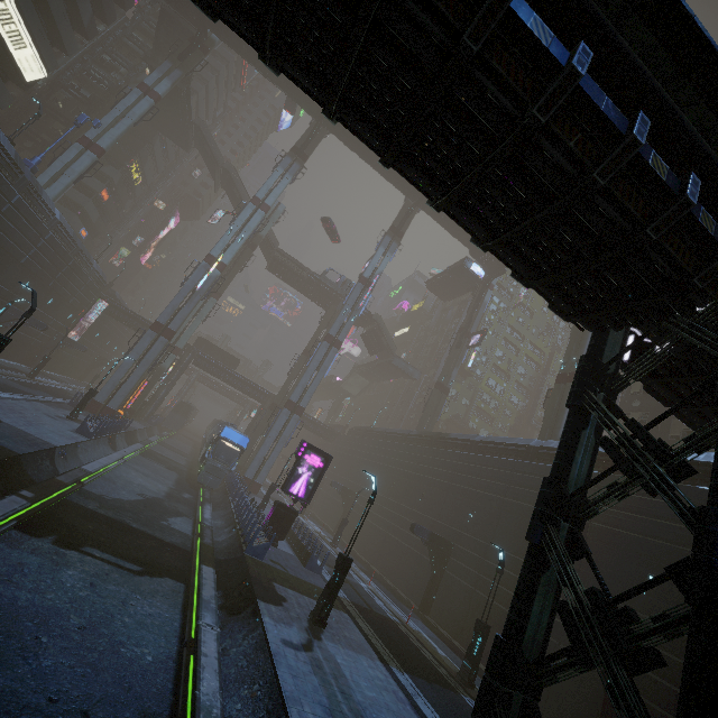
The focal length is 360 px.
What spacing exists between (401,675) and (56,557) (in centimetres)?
1211

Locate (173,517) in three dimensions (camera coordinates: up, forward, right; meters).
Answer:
(-9.02, 20.41, -10.55)

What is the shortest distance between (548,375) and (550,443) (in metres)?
50.1

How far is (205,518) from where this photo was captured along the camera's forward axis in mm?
20609

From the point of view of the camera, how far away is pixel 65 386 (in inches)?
1638

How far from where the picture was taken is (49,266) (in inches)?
1358

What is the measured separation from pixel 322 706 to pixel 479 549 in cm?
1824

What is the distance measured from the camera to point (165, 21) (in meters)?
42.2

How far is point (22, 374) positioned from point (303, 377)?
1043 inches

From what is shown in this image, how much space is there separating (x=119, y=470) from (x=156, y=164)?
5771 centimetres

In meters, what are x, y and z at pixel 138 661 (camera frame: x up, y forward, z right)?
(-7.33, 8.70, -5.34)

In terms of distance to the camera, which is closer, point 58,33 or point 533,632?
point 533,632

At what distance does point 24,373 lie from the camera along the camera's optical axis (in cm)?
3519

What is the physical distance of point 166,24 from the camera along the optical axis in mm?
42281

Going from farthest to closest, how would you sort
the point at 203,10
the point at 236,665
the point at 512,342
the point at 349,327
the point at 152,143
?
the point at 512,342 > the point at 152,143 > the point at 349,327 > the point at 236,665 > the point at 203,10

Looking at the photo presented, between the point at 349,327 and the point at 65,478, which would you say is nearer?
the point at 65,478

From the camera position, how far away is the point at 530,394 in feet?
228

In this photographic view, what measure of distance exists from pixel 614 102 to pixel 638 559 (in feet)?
64.2

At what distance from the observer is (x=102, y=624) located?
9.28 m

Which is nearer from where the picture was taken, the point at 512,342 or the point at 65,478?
the point at 65,478

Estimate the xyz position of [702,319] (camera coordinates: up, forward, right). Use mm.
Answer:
(822, 7414, 7101)

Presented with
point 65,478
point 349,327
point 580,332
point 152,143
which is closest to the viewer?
point 65,478

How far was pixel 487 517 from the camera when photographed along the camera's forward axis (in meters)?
25.2
